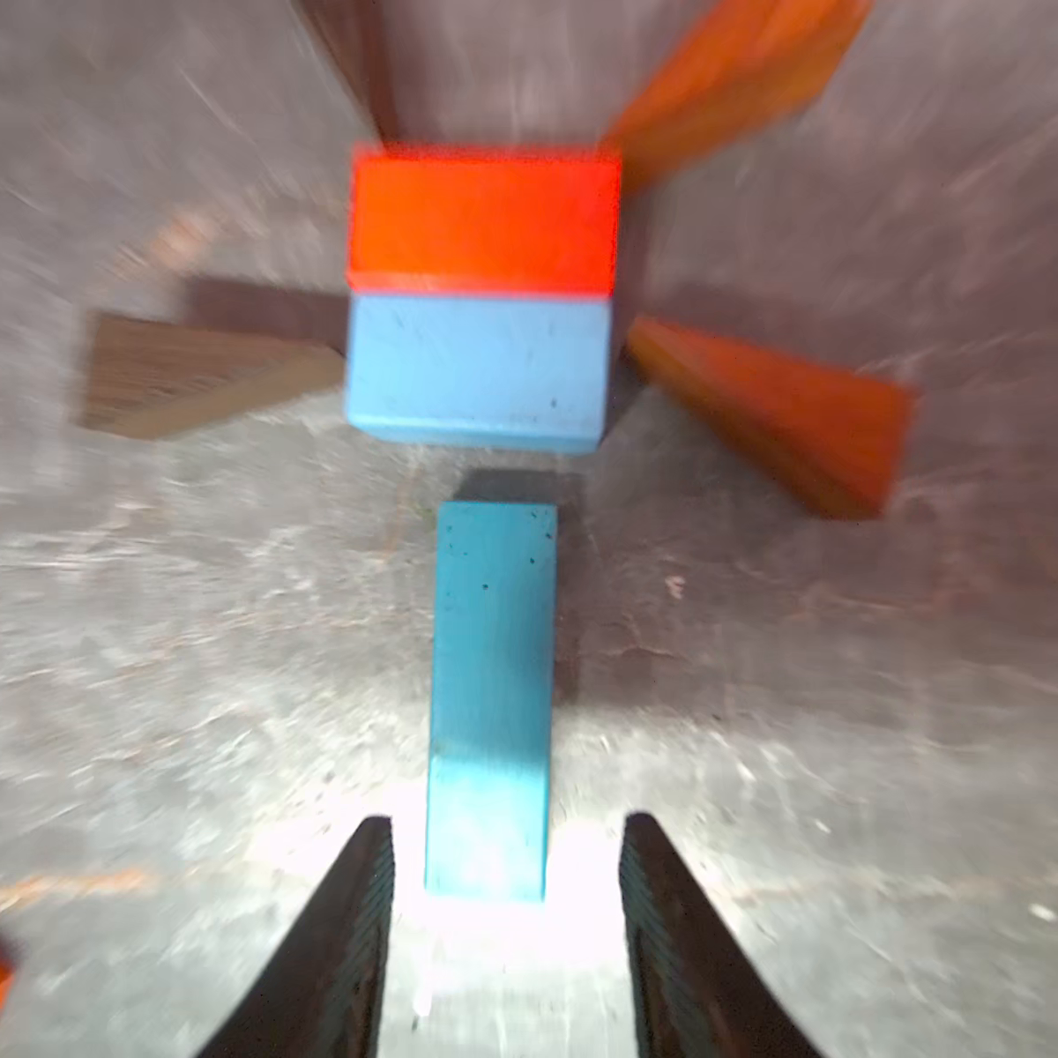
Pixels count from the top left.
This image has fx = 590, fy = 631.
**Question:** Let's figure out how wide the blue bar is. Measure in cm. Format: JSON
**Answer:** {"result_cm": 2.9}

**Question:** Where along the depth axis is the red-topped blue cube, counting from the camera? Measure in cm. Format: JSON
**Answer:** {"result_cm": 13.0}

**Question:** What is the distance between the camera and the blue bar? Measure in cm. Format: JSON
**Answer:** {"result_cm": 14.3}

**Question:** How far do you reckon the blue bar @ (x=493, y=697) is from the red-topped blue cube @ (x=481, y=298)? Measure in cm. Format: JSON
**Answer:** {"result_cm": 8.6}

